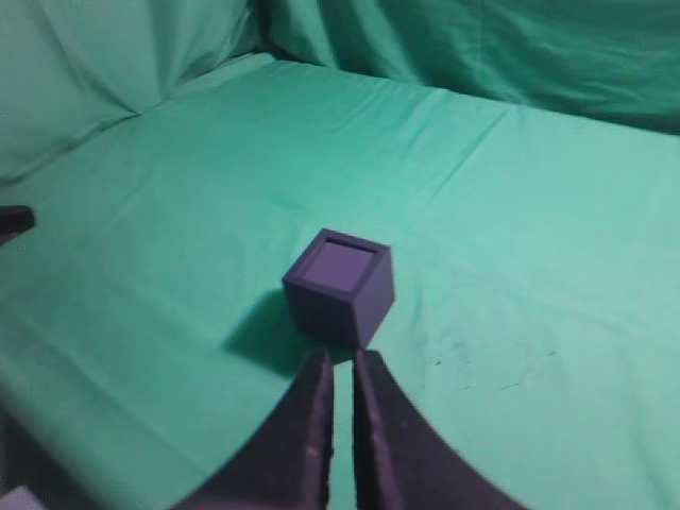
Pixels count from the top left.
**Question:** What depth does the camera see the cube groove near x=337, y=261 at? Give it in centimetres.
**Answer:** 51 cm

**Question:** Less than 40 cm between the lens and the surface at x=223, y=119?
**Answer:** no

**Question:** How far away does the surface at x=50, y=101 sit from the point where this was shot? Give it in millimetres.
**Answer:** 829 mm

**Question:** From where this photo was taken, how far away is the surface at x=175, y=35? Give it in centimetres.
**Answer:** 92 cm

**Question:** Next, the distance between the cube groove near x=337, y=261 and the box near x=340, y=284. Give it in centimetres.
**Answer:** 3 cm

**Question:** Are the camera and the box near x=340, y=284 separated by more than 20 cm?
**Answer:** yes

